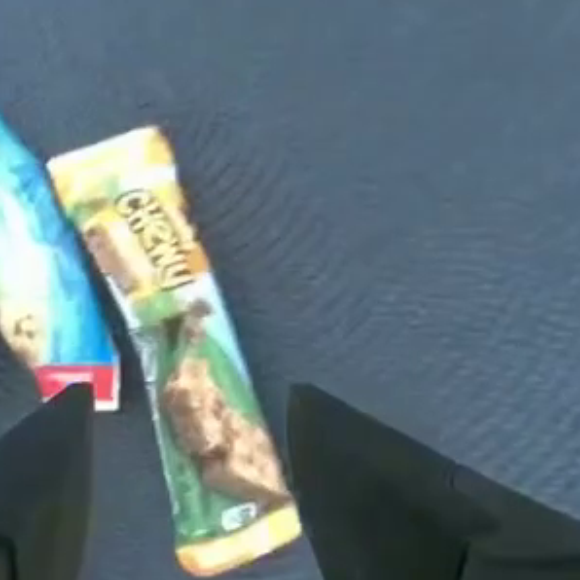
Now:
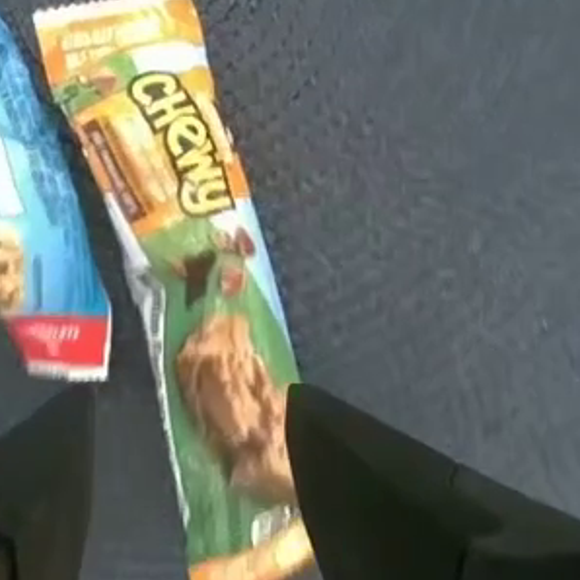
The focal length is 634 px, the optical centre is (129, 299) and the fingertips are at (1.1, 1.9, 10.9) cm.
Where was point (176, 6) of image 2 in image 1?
[148, 142]
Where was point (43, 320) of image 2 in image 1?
[63, 368]
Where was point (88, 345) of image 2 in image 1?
[100, 385]
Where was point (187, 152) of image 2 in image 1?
[158, 245]
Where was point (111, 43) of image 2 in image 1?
[104, 173]
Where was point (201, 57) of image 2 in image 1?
[171, 174]
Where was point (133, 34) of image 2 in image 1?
[119, 165]
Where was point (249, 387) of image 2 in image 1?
[212, 410]
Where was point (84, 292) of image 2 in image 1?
[95, 348]
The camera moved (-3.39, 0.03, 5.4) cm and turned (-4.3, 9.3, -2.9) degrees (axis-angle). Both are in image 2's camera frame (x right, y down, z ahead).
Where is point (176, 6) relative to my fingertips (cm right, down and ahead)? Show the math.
Same point in image 1: (148, 142)
Lens distortion: small
With the camera's turn undone = (148, 142) rotated by (4.3, -9.3, 2.9) degrees = (53, 88)
Shift in x = 53 - 176 = -123 px
Pixels from centre = 53 - 129 = -76 px
Depth = (focal length * move right - pixels from centre * move ahead) / shift = (634 * (-3.39) - (-76) * 5.4) / (-123) = (-2149.26 - (-410.4)) / (-123) = -1738.86 / (-123) = 14.1 cm
Right of the camera = (x - centre x) * depth / focal length = (176 - 129) * 14.1 / 634 = 1.0 cm
Down from the camera = (y - centre y) * depth / focal length = (6 - 299) * 14.1 / 634 = -6.5 cm
Offset = (right, down, depth) - fingertips = (1.0, -6.5, 14.1) - (1.1, 1.9, 10.9) = (-0.1, -8.4, 3.2) cm
Would the fingertips close on that exact spot? no
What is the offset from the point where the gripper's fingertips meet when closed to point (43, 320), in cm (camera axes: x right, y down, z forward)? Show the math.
Same point in image 1: (63, 368)
Lens distortion: small
With the camera's turn undone = (63, 368) rotated by (4.3, -9.3, 2.9) degrees = (-45, 315)
Shift in x = -45 - 43 = -88 px
Pixels from centre = -45 - 129 = -174 px
Depth = (focal length * move right - pixels from centre * move ahead) / shift = (634 * (-3.39) - (-174) * 5.4) / (-88) = (-2149.26 - (-939.6)) / (-88) = -1209.66 / (-88) = 13.7 cm
Right of the camera = (x - centre x) * depth / focal length = (43 - 129) * 13.7 / 634 = -1.9 cm
Down from the camera = (y - centre y) * depth / focal length = (320 - 299) * 13.7 / 634 = 0.5 cm
Offset = (right, down, depth) - fingertips = (-1.9, 0.5, 13.7) - (1.1, 1.9, 10.9) = (-3.0, -1.4, 2.8) cm
Would the fingertips close on that exact spot? no
